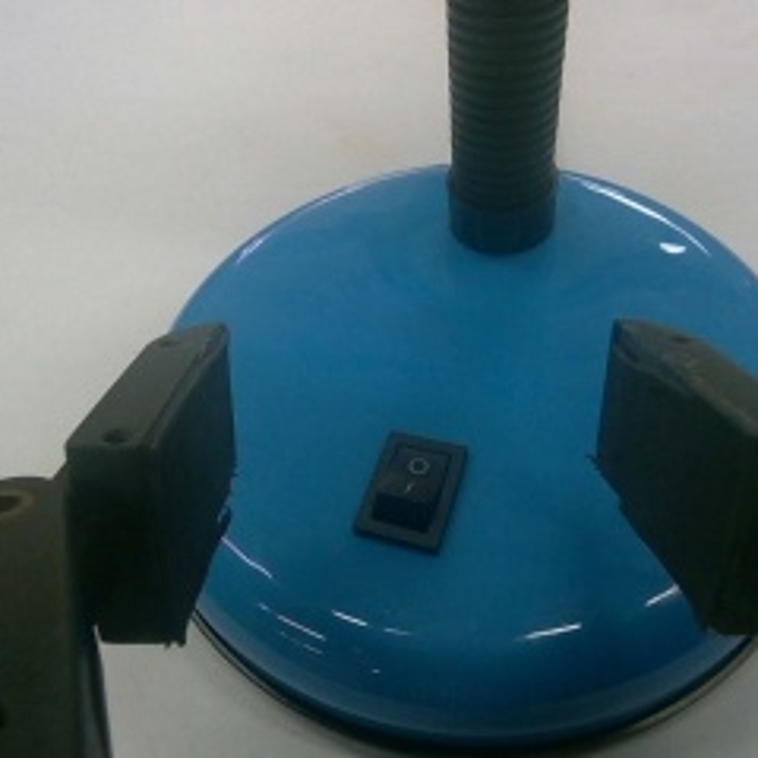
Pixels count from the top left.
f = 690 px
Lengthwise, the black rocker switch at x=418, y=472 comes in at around 19 mm.
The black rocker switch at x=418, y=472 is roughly 14 mm across.
